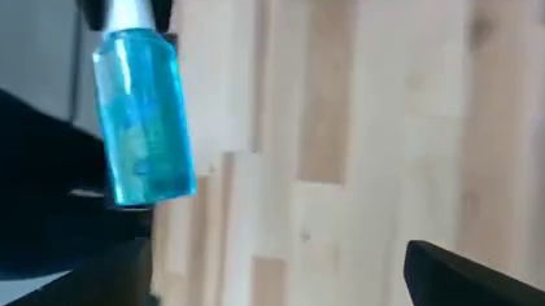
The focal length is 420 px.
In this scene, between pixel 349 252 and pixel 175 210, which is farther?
pixel 175 210

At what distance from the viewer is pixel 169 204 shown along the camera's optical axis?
1.554ft

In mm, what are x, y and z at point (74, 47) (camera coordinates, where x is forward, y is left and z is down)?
(1978, 947, -504)

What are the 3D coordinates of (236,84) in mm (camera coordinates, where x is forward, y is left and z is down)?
(437, 38, -69)

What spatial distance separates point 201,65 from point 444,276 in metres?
0.410

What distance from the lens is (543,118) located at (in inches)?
11.74

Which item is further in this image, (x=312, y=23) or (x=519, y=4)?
(x=312, y=23)

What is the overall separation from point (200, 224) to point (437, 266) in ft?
1.231

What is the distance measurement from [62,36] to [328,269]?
2105 mm

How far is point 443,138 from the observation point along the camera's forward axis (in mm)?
329

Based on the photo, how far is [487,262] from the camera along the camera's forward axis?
0.305 metres

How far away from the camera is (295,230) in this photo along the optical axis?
0.386m

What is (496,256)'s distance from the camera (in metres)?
0.303

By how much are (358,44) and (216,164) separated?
0.597ft

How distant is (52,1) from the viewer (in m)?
2.116

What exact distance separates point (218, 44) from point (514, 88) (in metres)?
0.277

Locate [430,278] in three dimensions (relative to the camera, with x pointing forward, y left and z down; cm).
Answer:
(9.6, -3.5, 2.8)

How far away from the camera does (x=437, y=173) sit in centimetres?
32.8

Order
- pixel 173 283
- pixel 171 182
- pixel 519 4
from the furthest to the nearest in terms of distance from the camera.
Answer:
pixel 173 283 → pixel 519 4 → pixel 171 182

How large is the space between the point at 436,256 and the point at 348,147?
275 millimetres

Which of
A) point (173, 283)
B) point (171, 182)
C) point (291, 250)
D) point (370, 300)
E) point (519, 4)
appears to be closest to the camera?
point (171, 182)

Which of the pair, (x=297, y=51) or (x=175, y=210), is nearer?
(x=297, y=51)

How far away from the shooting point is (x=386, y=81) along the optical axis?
0.356m
